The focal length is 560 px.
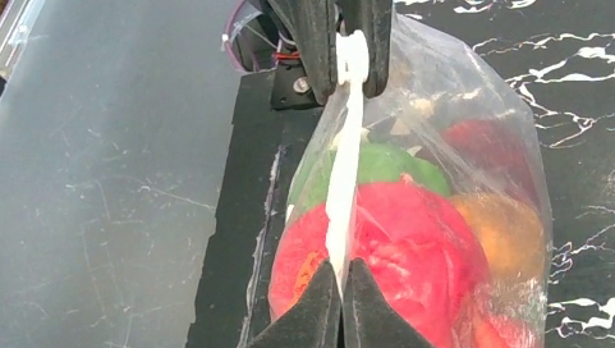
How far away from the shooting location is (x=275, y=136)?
54.1cm

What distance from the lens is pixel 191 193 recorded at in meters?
0.55

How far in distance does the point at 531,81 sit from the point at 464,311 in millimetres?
349

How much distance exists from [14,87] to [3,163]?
0.13 metres

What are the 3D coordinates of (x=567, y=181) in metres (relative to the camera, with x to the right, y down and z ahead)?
(0.196, 0.005, 0.403)

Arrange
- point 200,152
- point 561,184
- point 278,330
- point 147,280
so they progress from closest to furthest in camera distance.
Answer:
point 278,330, point 561,184, point 147,280, point 200,152

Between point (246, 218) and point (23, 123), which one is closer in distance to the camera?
point (246, 218)

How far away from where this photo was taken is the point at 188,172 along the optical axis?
563mm

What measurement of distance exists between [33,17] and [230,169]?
50.3cm

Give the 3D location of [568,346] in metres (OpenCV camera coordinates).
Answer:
(0.171, 0.113, 0.345)

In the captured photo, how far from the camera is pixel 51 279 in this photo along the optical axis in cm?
55.9

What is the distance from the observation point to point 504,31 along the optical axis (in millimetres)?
500

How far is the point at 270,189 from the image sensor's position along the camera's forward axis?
0.51 metres

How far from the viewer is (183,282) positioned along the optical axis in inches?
19.44

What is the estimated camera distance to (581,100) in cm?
43.3

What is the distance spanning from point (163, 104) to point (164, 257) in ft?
0.64

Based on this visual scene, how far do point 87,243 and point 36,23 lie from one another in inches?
17.03

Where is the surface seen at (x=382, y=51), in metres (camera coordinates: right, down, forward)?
(0.023, -0.037, 0.167)

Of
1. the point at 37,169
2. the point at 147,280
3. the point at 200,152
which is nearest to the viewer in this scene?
the point at 147,280

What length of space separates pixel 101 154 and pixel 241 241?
0.760ft

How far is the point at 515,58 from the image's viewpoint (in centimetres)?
48.0

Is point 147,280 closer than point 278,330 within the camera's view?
No

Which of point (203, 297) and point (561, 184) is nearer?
point (561, 184)
